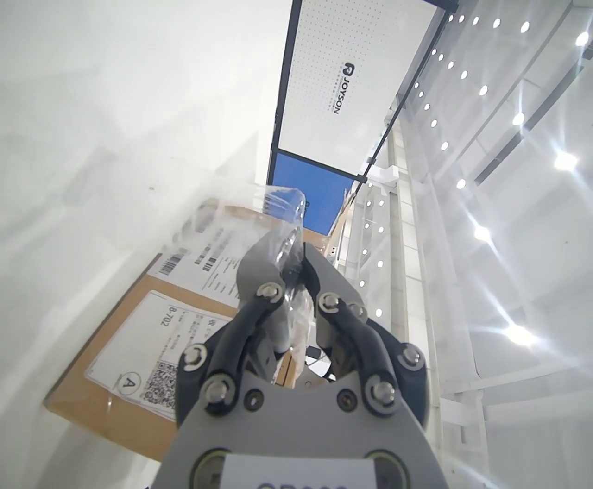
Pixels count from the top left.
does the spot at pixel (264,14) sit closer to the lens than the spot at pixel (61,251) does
no
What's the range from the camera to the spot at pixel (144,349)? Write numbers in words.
one hundred fifty-nine millimetres
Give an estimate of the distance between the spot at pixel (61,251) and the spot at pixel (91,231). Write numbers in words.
twenty millimetres
